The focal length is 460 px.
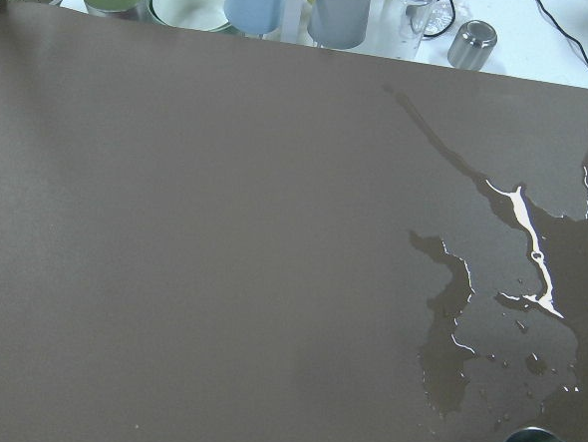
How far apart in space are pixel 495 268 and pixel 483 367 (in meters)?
0.091

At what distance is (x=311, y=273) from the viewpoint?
0.390 meters

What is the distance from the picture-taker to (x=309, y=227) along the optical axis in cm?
41.1

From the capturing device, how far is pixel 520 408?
0.352 metres

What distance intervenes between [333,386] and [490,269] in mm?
177

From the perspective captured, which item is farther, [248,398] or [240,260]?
[240,260]

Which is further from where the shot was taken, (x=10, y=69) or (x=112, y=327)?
(x=10, y=69)

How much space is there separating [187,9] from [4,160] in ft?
1.154

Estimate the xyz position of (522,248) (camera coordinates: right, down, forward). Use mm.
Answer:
(210, 26, 424)

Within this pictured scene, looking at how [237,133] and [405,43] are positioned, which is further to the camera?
[405,43]

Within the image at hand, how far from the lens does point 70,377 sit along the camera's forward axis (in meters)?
0.330

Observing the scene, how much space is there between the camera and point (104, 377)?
332mm

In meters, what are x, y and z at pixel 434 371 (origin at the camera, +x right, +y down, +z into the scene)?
(0.109, 0.117, 0.360)

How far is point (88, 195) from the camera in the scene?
40.4cm

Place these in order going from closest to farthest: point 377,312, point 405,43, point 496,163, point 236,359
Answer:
point 236,359, point 377,312, point 496,163, point 405,43

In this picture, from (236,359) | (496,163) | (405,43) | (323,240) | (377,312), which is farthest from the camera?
(405,43)

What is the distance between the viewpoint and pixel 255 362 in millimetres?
349

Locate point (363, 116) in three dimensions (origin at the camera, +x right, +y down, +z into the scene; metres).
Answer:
(0.072, -0.109, 0.483)

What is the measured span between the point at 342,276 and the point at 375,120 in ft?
0.598

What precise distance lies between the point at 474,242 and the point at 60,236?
1.179 feet

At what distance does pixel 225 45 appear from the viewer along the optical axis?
511 mm

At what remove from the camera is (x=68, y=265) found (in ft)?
1.216

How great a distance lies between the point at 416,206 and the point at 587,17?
63.6 centimetres
